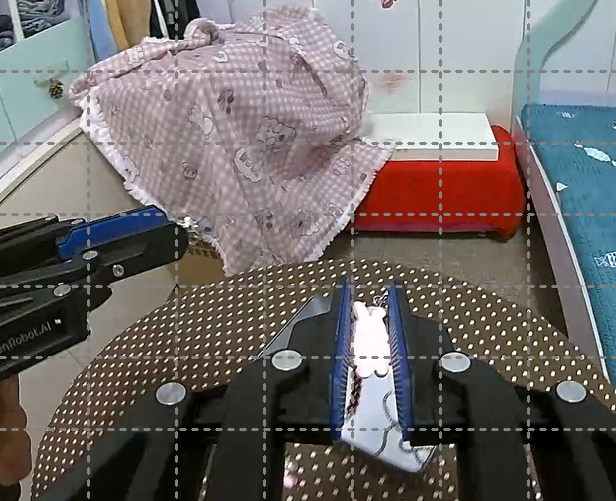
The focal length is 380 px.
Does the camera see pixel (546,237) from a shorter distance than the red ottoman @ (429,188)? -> Yes
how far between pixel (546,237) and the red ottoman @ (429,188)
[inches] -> Looks like 17.0in.
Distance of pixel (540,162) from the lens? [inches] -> Maybe 38.1in.
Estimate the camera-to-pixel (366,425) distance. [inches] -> Approximately 8.6in.
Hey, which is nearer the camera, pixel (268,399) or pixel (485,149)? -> Pixel (268,399) is closer.
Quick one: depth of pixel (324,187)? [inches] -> About 47.3in from the camera.
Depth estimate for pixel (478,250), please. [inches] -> I'd say 50.8in.
